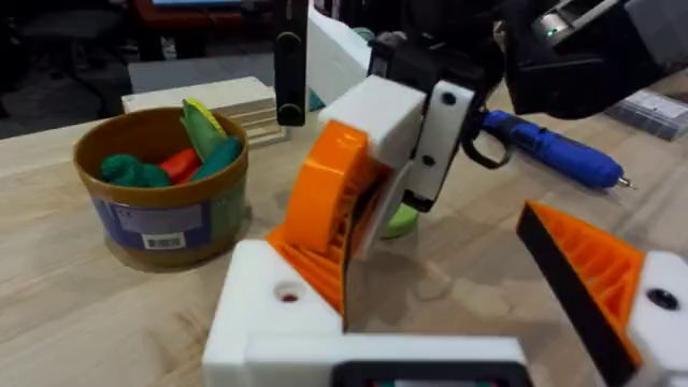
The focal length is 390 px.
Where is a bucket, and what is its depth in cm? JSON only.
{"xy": [161, 194], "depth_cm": 28.9}
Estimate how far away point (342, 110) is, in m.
0.172
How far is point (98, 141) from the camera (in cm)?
34.5
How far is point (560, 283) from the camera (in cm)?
13.9
